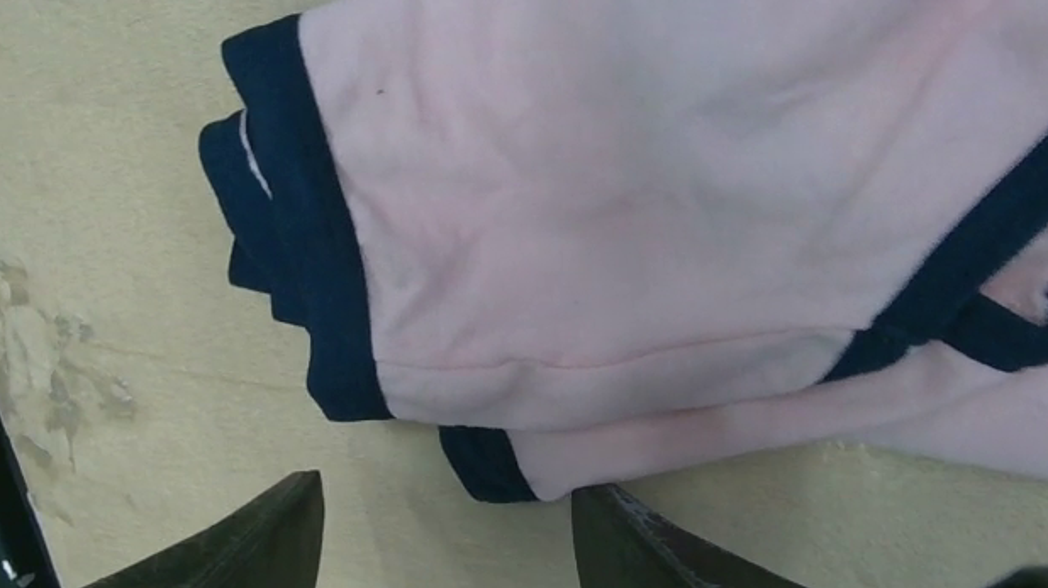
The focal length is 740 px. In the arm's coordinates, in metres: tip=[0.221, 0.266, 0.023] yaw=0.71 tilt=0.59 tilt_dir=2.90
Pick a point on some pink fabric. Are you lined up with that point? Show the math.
Pink fabric: at (679, 112)
Going straight down, the gripper lands at: (456, 470)
Offset right in the picture ≈ 0.039 m
Offset up in the picture ≈ 0.072 m
Picture right, in the arm's axes = (cos(yaw), sin(yaw)) = (cos(0.71), sin(0.71)) = (0.758, 0.652)
Picture up, in the arm's axes = (-sin(yaw), cos(yaw)) = (-0.652, 0.758)
Move = offset right × picture right + offset up × picture up = 0.039 × (0.758, 0.652) + 0.072 × (-0.652, 0.758) = (-0.017, 0.080) m
Target = tip + move = (0.221, 0.266) + (-0.017, 0.080) = (0.204, 0.346) m
Length of the move = √((-0.017)² + 0.080²) = 0.082 m
Lined up (within 0.02 m)? 0.082 ≥ 0.02, so no
